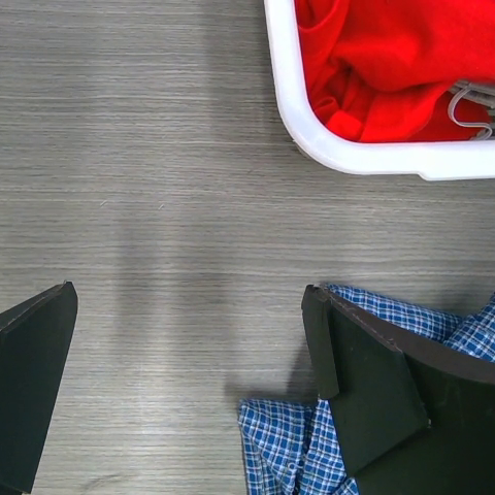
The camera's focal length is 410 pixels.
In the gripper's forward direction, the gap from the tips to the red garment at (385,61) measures 11.2 centimeters.
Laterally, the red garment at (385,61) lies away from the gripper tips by 9.3 centimeters to the right.
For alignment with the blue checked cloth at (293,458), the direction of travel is right.
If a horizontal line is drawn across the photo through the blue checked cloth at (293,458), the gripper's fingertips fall above it.
